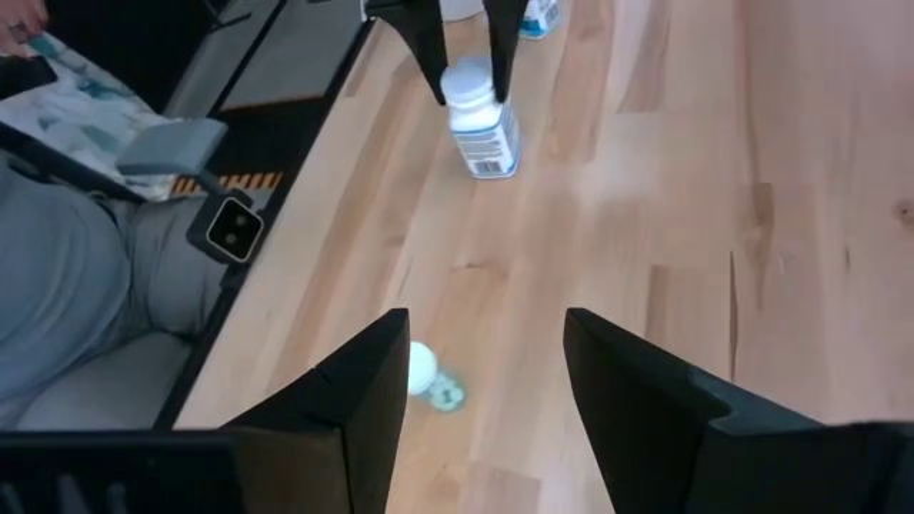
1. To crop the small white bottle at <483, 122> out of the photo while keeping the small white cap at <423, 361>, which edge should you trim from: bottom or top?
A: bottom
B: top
B
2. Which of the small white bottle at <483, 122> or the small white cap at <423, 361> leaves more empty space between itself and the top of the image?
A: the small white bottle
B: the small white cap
B
